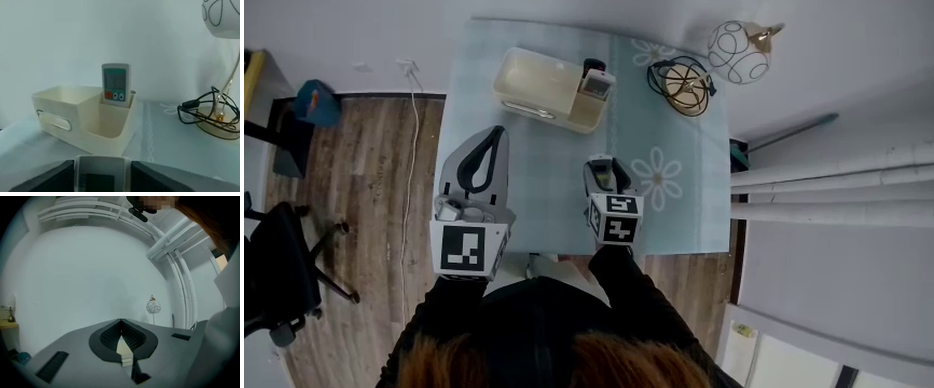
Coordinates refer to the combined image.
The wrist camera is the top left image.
depth at the cream storage box at [76, 112] - 19.4 cm.
which farther pixel [15, 27] or pixel [85, 124] - Pixel [15, 27].
pixel [144, 156] vs pixel [205, 41] nearer - Pixel [144, 156].
pixel [99, 96] range from camera - 25.0 cm.
